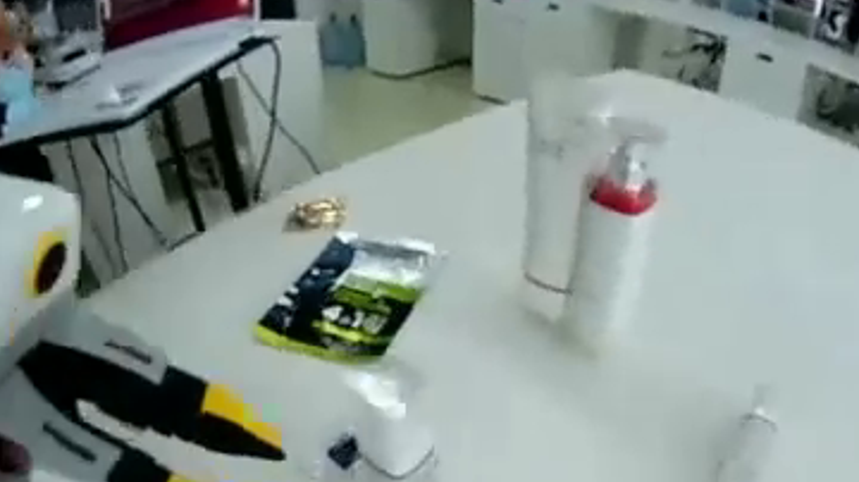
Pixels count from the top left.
Jaw opening for the bottle located at (616, 218)? Report lengths in inches. Answer: 1.8in
Please tell me the depth of the green packet located at (347, 306) as seen from the camera. Report lengths in inches. Answer: 15.8in
how far between the bottle located at (616, 218) and the green packet located at (347, 306)
Report lengths in inches. Answer: 8.9in
